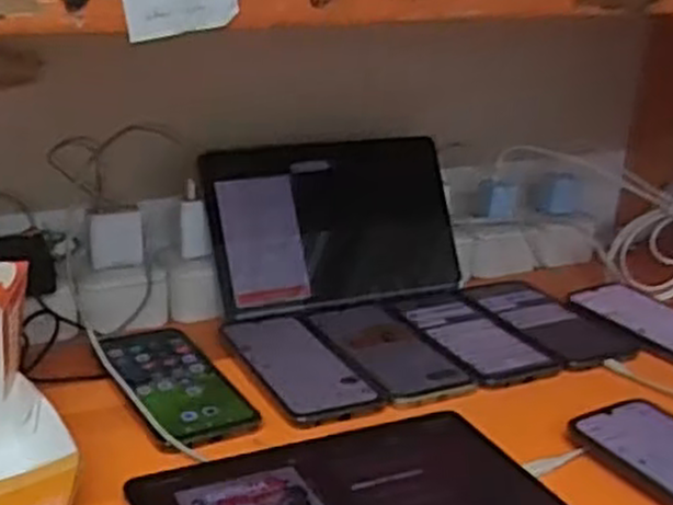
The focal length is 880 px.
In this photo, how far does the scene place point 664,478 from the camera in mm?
568

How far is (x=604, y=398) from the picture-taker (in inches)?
26.16

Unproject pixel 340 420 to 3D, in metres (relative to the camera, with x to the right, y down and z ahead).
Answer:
(0.003, 0.123, 0.636)

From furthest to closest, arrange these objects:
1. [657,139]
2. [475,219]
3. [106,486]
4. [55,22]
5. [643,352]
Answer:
[657,139], [475,219], [643,352], [106,486], [55,22]

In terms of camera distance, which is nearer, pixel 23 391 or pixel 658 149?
pixel 23 391

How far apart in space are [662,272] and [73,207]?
1.877ft

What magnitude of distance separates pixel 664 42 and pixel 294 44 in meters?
0.435

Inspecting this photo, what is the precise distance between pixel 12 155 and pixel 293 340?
0.299 meters

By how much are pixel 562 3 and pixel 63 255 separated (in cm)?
48.6

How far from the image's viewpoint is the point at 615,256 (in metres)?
0.909

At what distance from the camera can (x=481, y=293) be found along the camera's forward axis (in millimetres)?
849

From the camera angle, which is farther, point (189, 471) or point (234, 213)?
point (234, 213)

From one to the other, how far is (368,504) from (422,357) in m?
0.213

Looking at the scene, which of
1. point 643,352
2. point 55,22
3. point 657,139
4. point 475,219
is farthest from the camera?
point 657,139

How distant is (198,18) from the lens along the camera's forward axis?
0.463 meters

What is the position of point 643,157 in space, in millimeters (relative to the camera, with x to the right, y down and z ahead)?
(369, -113, 1088)

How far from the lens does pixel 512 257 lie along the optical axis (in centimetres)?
90.8

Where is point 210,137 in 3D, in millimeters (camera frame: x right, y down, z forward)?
(-122, -111, 853)

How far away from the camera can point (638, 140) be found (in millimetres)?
1092

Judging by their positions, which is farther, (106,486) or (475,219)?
(475,219)

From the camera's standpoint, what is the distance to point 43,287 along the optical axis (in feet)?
2.388

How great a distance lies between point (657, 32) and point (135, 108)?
0.591 metres

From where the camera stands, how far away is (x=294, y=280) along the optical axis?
2.676 ft
